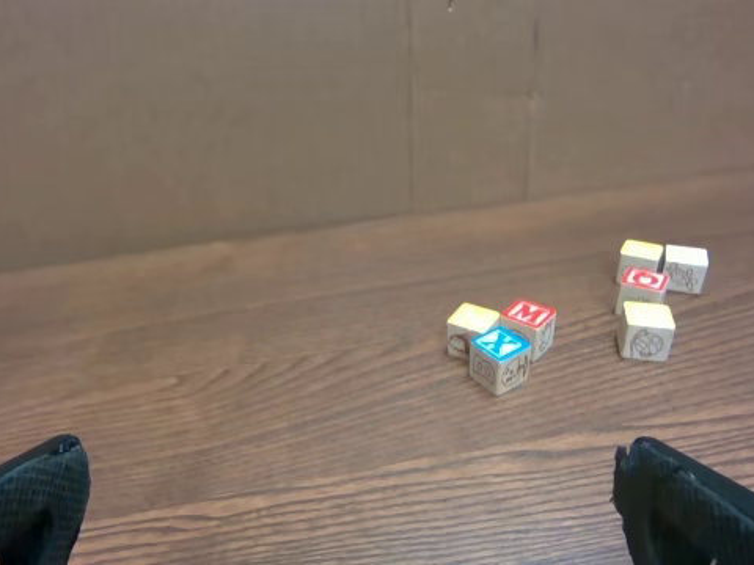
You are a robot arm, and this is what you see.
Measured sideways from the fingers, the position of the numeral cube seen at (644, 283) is 23.1 cm right.
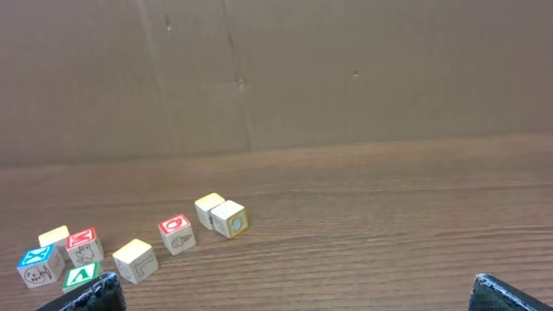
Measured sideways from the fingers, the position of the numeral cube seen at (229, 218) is 7.6 cm left.
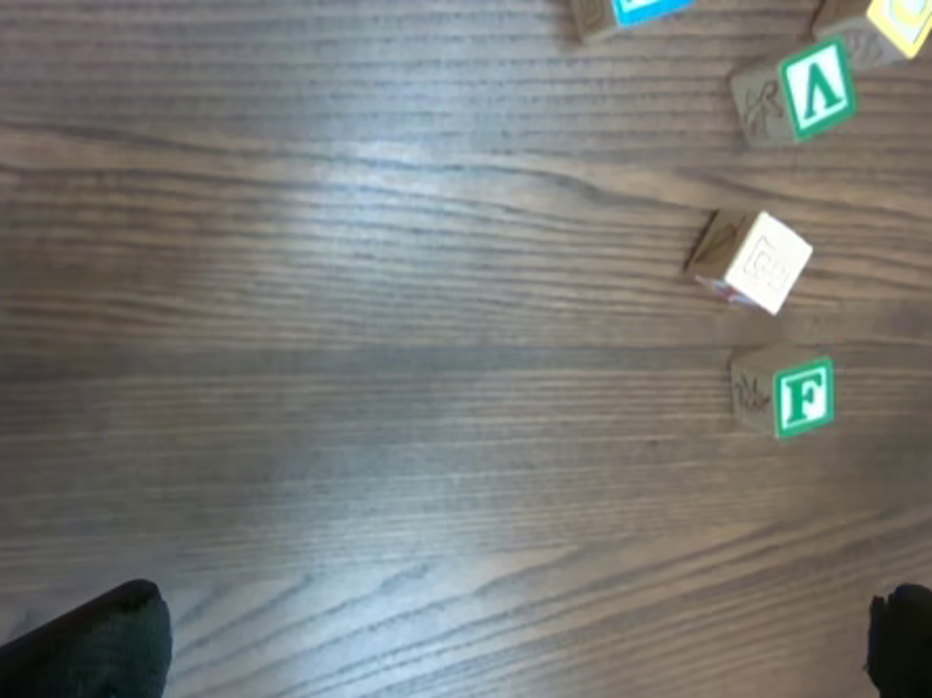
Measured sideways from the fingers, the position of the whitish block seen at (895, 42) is 14.6 cm right.
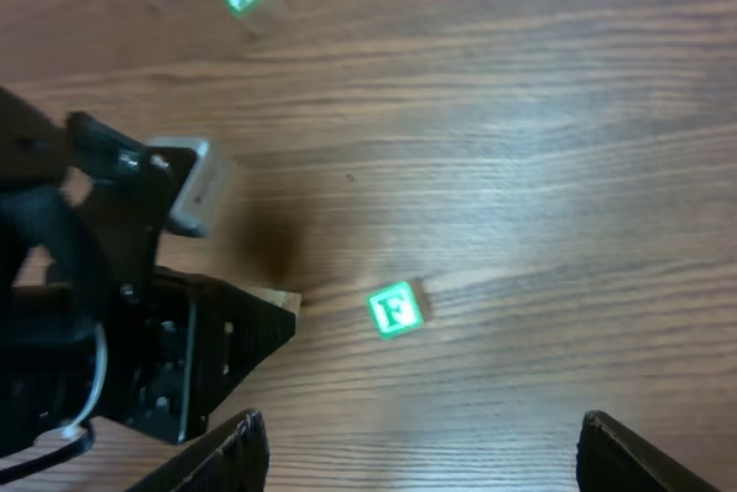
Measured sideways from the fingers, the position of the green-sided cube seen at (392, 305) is 1.9 cm left.
